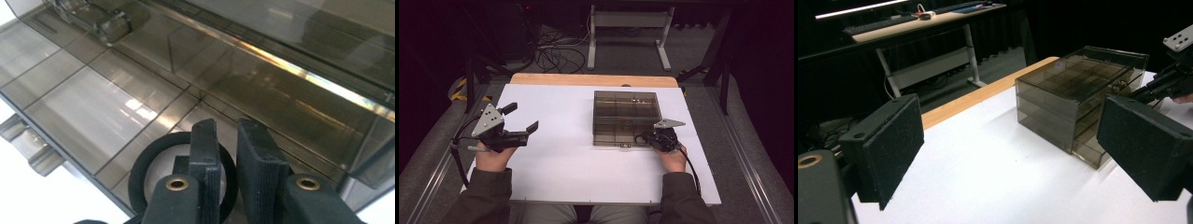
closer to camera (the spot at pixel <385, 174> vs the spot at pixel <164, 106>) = spot at pixel <385, 174>
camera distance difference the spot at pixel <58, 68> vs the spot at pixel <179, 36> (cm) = 7.3
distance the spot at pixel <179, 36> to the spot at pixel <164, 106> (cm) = 6.1
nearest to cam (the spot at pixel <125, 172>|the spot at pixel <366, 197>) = spot at pixel <366, 197>
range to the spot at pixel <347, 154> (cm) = 7.5
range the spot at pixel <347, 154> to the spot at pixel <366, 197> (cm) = 1.8
